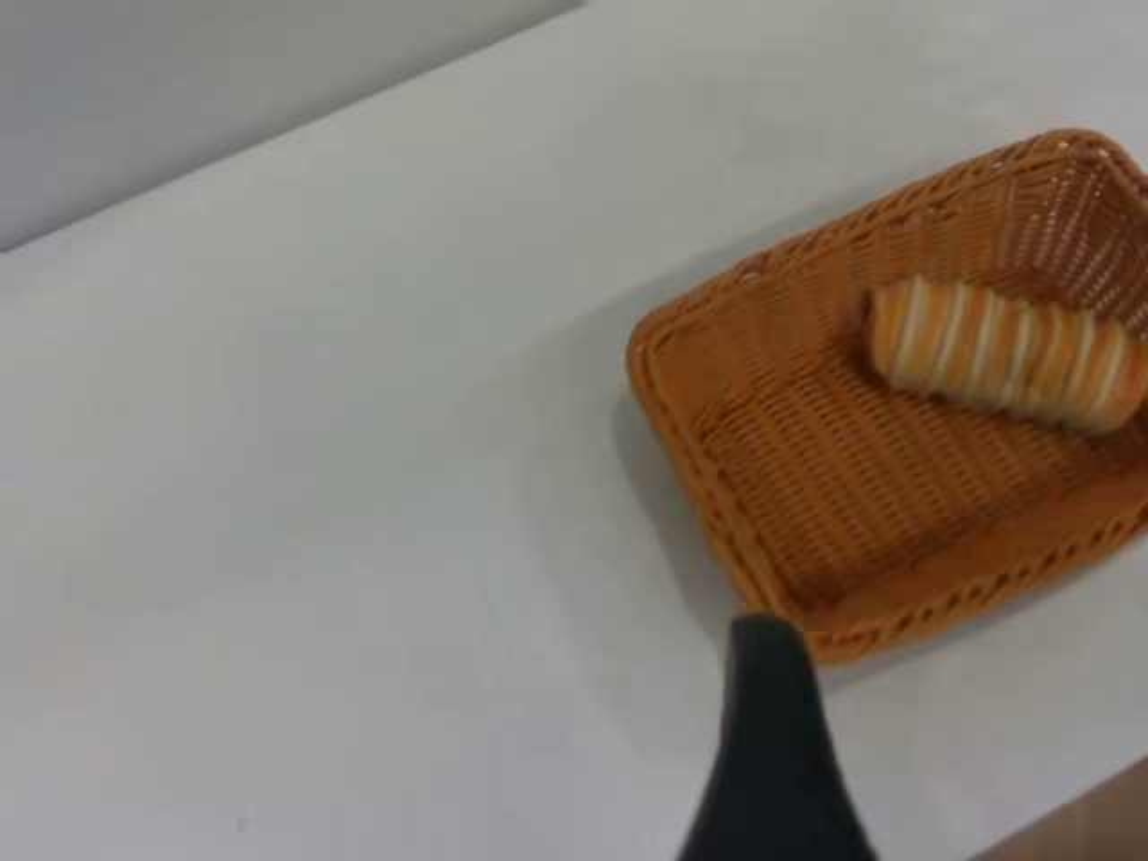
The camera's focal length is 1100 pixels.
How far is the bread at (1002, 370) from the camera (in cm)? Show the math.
True size ≈ 6.0 cm
Opposite edges: (993, 410), (1019, 300)
Apparent size = √((1019 - 993)² + (410 - 300)²) = 113 px
Distance from the camera = focal length × true size / apparent size = 1100 × 6.0 / 113 = 58.4 cm
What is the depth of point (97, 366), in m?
0.655
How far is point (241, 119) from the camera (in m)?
0.711
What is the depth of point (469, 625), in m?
0.583
